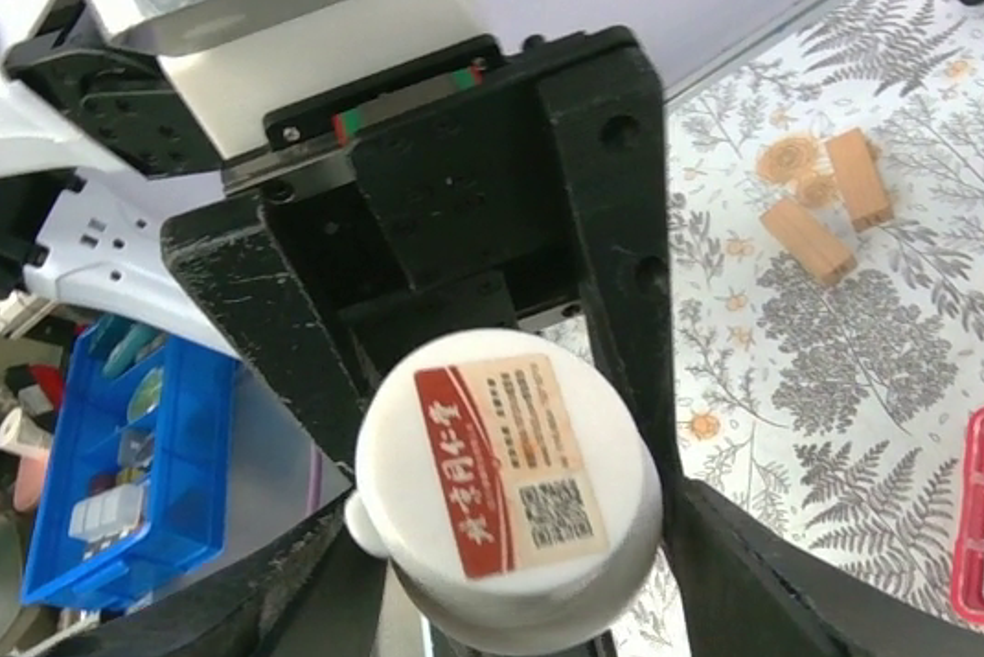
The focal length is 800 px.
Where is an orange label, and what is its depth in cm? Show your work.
Pixel: (523, 510)
Edges: (483, 361), (538, 566)
Size in pixels = sqrt((538 - 483)^2 + (566 - 361)^2) = 212 px
Physical size ≈ 3.0 cm
Depth = focal length * physical size / size in pixels = 800 * 3.0 / 212 = 11.3 cm
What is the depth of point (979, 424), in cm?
41.7
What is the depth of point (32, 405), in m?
0.903
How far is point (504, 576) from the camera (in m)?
0.107
